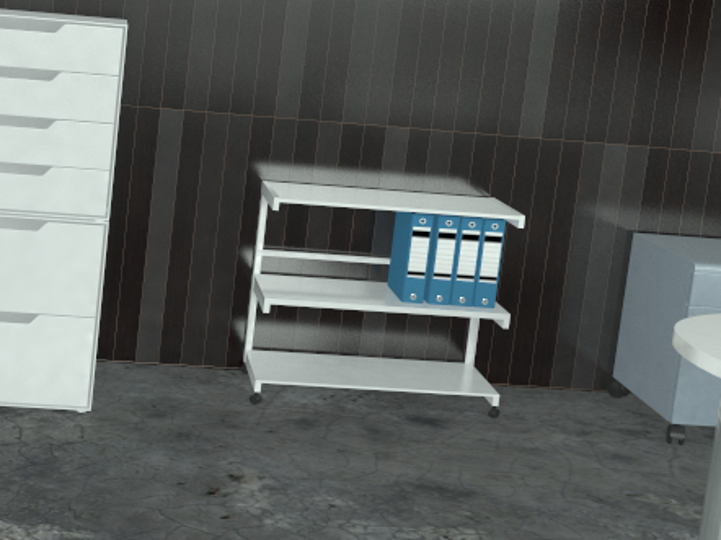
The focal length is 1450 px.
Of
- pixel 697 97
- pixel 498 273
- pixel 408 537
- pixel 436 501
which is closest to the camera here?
pixel 408 537

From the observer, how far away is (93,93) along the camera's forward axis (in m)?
4.13

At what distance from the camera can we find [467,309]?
15.4 ft

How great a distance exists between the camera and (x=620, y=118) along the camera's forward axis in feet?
16.5

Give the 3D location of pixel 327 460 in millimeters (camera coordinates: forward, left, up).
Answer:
(4163, 97, -538)

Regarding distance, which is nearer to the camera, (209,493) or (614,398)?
(209,493)

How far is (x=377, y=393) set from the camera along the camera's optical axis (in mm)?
4908

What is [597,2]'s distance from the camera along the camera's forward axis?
493 centimetres

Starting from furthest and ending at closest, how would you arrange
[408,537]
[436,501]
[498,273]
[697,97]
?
[697,97], [498,273], [436,501], [408,537]

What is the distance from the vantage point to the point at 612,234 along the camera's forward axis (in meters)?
5.11

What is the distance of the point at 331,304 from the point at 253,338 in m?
0.51

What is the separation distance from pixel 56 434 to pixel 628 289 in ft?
6.83

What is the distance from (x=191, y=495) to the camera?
377 centimetres

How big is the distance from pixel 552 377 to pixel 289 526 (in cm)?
180

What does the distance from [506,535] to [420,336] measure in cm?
142

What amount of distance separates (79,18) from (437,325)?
1.67 m

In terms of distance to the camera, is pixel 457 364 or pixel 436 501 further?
pixel 457 364

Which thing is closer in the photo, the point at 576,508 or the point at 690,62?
the point at 576,508

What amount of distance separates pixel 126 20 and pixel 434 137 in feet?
3.68

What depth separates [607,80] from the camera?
499cm

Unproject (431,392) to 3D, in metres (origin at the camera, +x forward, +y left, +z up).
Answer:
(4.71, -0.22, -0.39)

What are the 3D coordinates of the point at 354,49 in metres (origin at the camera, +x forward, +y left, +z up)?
(4.82, 0.02, 0.74)

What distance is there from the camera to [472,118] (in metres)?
4.94
